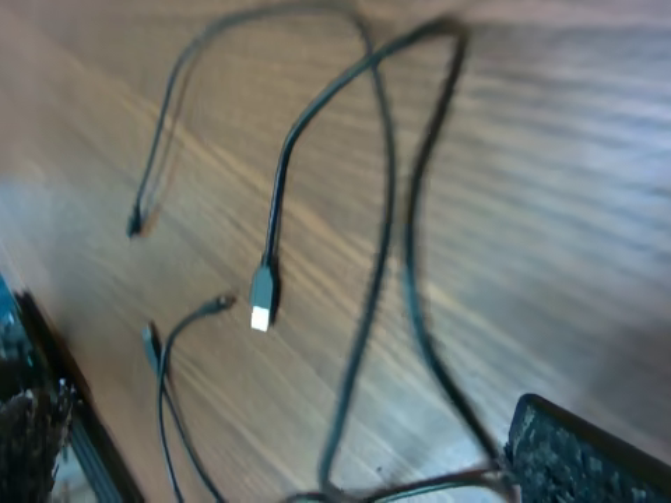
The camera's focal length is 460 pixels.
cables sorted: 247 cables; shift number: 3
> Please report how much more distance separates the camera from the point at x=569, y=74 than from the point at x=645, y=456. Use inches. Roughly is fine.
4
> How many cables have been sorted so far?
247 cables
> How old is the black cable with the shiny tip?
Can't tell from the photo
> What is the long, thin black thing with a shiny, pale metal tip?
A USB cable
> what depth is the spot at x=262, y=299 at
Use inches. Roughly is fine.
11
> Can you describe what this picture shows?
Several dark cables with plugs on their ends lie loosely across a brown wood-grain surface, with dark objects at the lower corners.
